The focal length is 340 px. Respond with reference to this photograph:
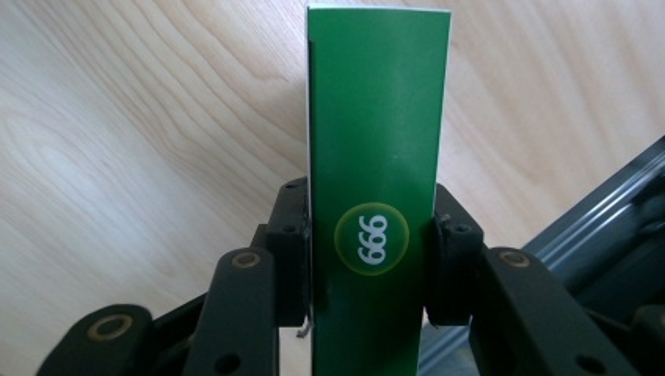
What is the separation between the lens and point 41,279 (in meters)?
0.203

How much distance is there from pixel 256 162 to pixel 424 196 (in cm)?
14.5

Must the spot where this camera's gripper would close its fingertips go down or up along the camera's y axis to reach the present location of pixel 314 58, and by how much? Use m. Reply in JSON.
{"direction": "up", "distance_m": 0.034}

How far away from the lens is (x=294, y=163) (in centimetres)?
21.0

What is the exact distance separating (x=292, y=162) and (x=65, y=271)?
0.152m

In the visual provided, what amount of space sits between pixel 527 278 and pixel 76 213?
0.229 m

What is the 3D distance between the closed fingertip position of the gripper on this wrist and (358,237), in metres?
0.032

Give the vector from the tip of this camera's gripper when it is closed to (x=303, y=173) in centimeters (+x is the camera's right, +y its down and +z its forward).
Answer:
(-2.6, -1.6, 10.0)

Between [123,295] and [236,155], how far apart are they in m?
0.114

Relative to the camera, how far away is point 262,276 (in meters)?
0.066

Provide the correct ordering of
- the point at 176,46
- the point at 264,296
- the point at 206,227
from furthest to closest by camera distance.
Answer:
the point at 206,227, the point at 176,46, the point at 264,296

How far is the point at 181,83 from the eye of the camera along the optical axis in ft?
0.622

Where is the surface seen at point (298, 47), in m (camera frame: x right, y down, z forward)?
(-0.019, -0.080, 0.195)

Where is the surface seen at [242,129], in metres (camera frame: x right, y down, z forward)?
(-0.053, -0.034, 0.201)

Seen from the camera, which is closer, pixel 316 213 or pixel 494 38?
pixel 316 213

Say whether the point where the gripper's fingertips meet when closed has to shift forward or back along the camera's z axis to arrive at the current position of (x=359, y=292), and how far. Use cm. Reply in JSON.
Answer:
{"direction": "back", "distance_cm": 2.8}

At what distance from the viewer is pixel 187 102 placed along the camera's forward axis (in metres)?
0.192

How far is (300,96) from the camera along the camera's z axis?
0.201 metres

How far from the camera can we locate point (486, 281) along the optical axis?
7.0cm

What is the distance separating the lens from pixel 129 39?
0.593ft

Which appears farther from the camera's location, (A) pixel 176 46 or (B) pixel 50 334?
(B) pixel 50 334

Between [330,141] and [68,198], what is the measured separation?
7.59 inches

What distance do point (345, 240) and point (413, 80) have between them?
0.039 meters

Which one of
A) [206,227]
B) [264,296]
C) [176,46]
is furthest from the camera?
[206,227]

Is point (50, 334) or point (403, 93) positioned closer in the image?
point (403, 93)

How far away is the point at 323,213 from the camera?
80 mm

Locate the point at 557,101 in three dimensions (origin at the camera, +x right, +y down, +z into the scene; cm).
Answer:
(15.2, -5.8, 22.8)
